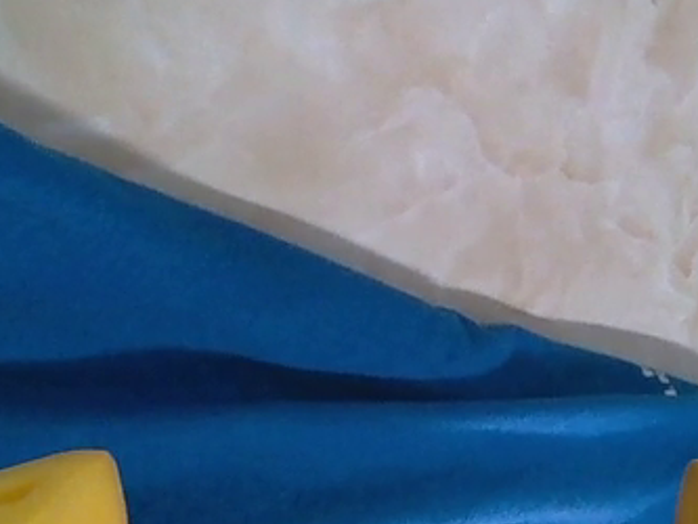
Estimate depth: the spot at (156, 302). Approximately 17.0 cm.
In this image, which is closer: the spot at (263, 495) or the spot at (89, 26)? The spot at (89, 26) is in front.
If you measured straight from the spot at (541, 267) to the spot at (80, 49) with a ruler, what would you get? Looks like 14.9 cm.
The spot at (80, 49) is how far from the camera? The camera is 15.7 cm from the spot at (80, 49).
